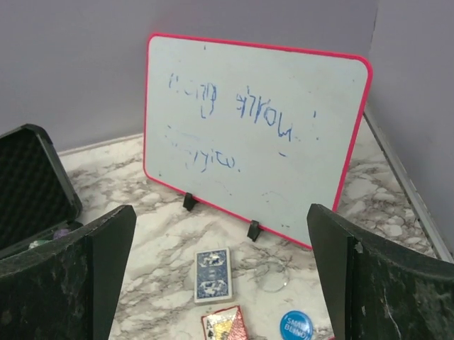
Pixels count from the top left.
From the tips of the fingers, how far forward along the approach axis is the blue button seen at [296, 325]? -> 4.1 centimeters
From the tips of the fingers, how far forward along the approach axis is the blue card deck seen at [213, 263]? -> 14.4 centimeters
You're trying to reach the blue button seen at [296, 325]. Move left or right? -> right
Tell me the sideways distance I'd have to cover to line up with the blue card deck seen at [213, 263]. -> left 3.0 centimeters
